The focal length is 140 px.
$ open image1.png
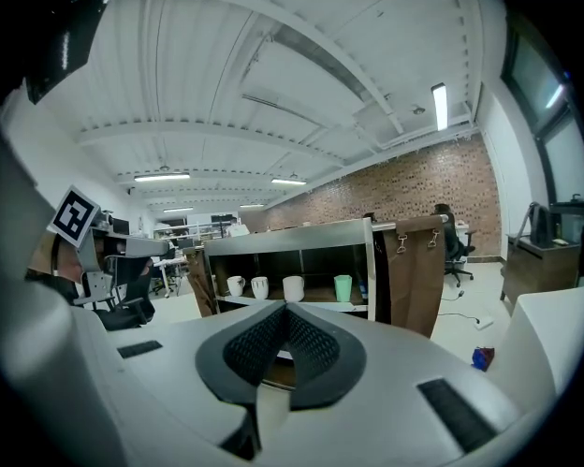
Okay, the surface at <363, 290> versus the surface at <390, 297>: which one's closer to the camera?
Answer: the surface at <390, 297>
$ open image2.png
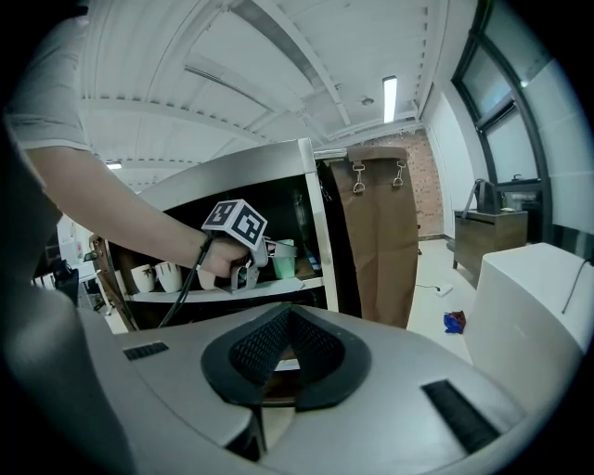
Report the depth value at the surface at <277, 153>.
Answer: ~259 mm
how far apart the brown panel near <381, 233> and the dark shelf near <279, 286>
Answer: ~293 mm
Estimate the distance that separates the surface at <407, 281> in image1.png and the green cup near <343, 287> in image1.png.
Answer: ~237 mm
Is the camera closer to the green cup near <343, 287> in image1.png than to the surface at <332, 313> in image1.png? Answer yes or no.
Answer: no
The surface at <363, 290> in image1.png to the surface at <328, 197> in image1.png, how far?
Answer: ~4014 mm
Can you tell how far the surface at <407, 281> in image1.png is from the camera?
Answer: ~408 mm
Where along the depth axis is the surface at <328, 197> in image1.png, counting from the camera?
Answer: ~4236 mm
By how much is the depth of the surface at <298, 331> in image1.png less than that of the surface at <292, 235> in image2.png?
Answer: 629 mm
